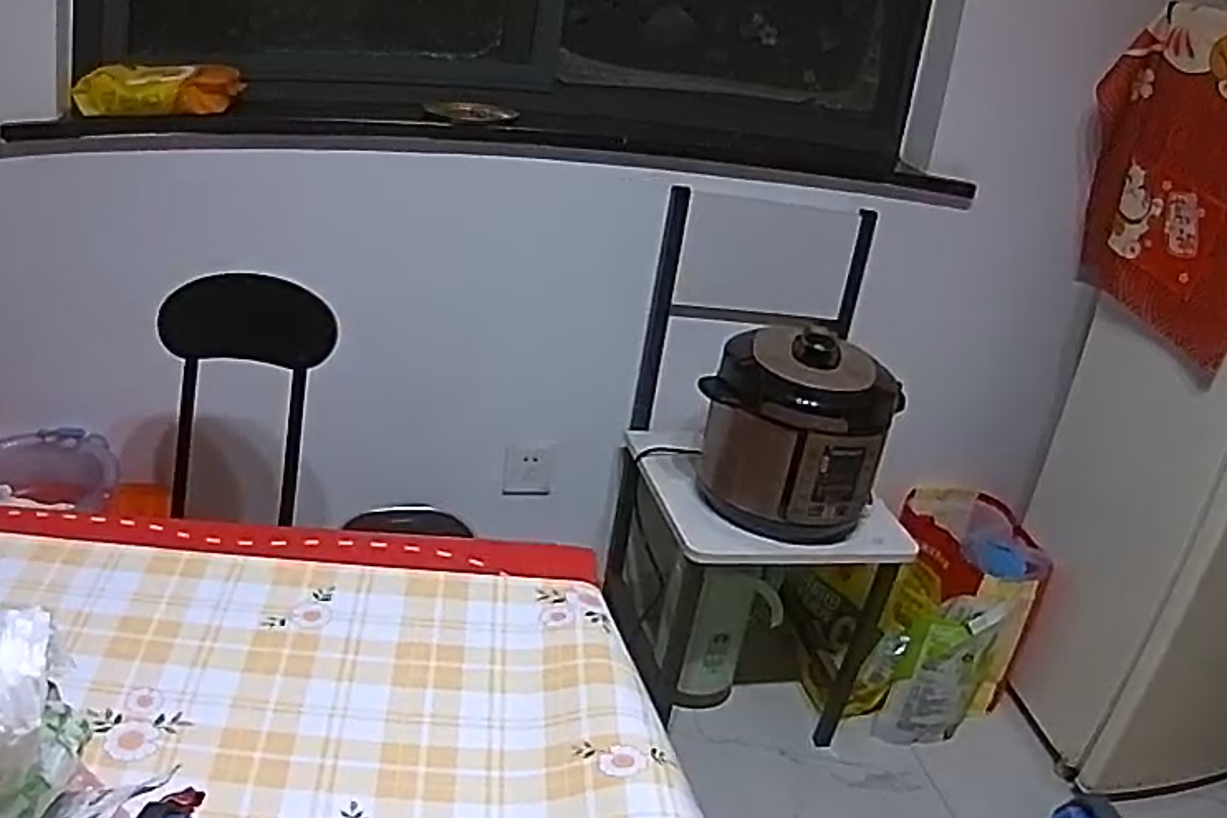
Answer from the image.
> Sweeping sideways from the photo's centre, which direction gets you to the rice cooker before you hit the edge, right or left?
right
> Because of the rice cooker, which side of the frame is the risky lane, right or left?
right
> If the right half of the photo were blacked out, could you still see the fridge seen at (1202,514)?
no
